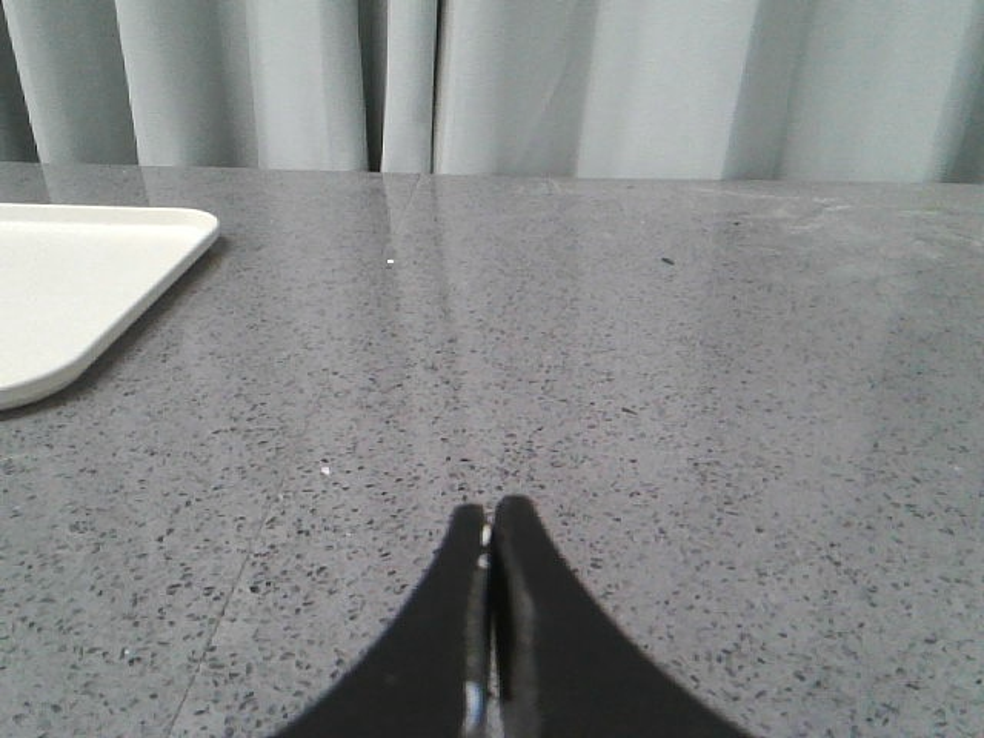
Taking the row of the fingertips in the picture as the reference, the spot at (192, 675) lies below it.
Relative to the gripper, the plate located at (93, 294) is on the left.
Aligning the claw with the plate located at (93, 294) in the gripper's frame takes 0.198 metres to the left and 0.035 metres down.
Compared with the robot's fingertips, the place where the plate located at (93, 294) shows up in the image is higher.
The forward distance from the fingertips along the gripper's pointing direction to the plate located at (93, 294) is 0.269 metres.
